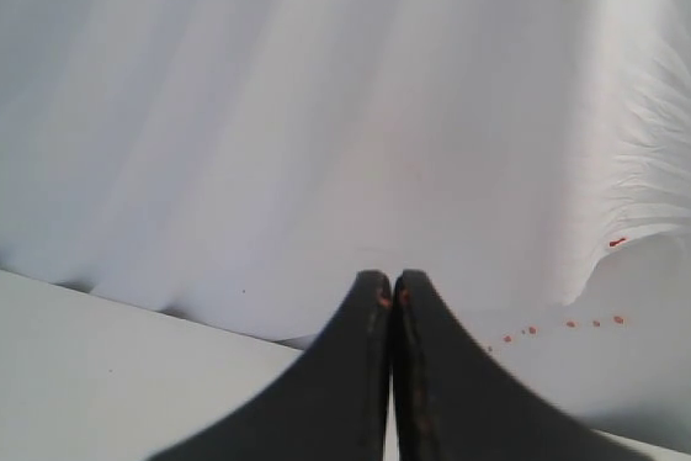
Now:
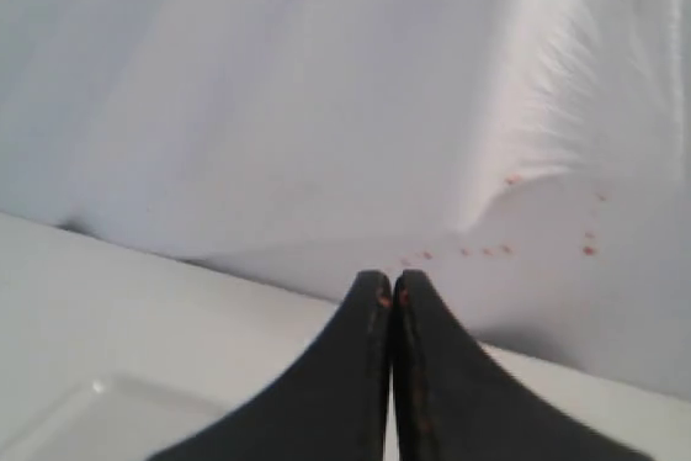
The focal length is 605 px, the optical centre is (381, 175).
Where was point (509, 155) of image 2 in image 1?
[608, 216]
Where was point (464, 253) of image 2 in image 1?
[570, 326]
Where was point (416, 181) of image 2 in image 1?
[509, 251]
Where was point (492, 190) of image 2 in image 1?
[593, 255]
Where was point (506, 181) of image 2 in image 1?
[610, 244]
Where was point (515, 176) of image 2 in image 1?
[619, 238]
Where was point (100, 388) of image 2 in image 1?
out of view
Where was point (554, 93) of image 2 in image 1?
[651, 144]
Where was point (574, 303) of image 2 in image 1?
out of view
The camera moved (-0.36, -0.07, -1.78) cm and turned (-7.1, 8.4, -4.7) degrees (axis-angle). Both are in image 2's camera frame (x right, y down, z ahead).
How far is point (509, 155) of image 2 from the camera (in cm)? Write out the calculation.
In image 1: (608, 216)
Lens distortion: small
With the camera's turn undone = (608, 216) rotated by (7.1, -8.4, 4.7) degrees = (510, 155)
Disparity in x = 510 - 509 = 1 px, too small to triangulate
Depth by eye ≈ 54.6 cm
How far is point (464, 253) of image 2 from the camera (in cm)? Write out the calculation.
In image 1: (570, 326)
Lens distortion: small
With the camera's turn undone = (570, 326) rotated by (7.1, -8.4, 4.7) degrees = (464, 255)
Disparity in y = 255 - 253 = 2 px, too small to triangulate
Depth by eye ≈ 65.1 cm
